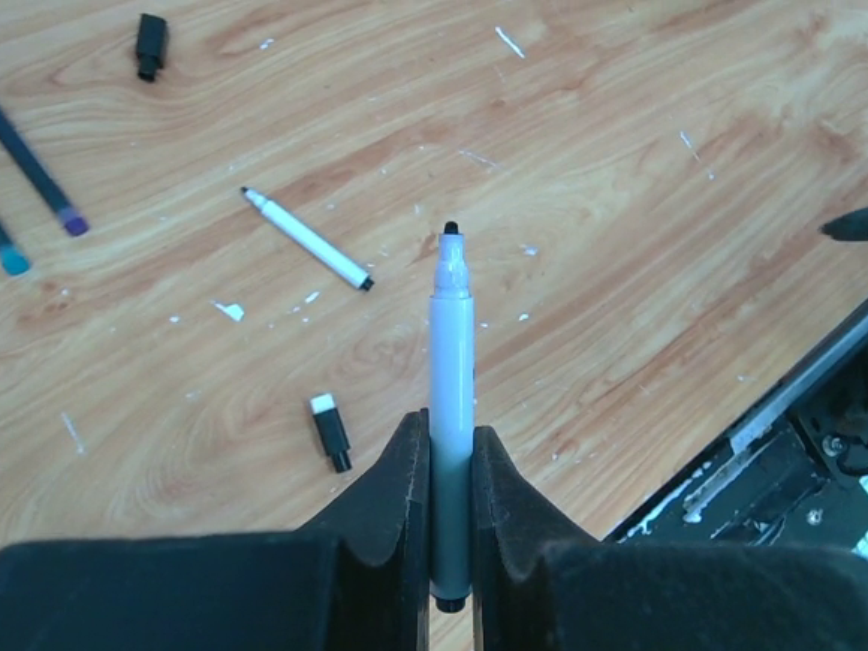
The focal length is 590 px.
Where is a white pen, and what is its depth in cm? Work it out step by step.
Position in the image: (270, 208)
Endpoints: (241, 187), (371, 287)
Apparent size = √((371 − 241)² + (287 − 187)²) = 164 px
Physical size ≈ 8.7 cm
Depth = focal length × physical size / apparent size = 590 × 8.7 / 164 = 31.3 cm
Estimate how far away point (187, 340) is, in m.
0.298
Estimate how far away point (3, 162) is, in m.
0.285
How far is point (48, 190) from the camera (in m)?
0.283
